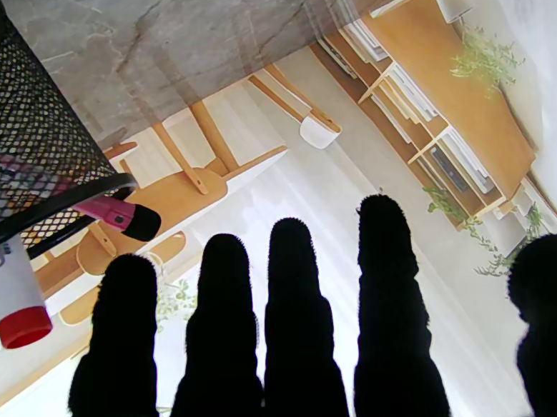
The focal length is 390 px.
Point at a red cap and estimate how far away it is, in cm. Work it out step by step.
Location: (24, 328)
Endpoints: (16, 311), (31, 342)
Size in pixels = √((31 - 16)² + (342 - 311)²) = 34 px
Real size ≈ 1.0 cm
Depth = focal length · real size / size in pixels = 390 · 1.0 / 34 = 11.5 cm
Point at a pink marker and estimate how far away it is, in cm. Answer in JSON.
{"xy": [119, 213], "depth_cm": 18.3}
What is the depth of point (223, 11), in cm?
30.4
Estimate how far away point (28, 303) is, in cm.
11.8
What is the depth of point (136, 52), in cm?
28.3
